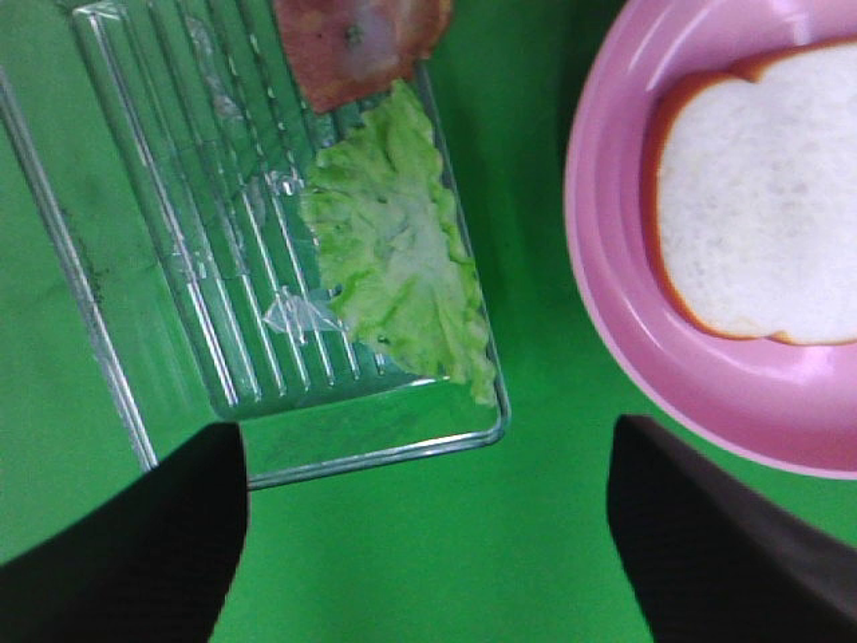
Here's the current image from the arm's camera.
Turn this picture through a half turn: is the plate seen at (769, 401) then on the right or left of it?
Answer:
left
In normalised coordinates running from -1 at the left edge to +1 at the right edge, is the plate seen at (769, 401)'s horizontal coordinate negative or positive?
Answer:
positive
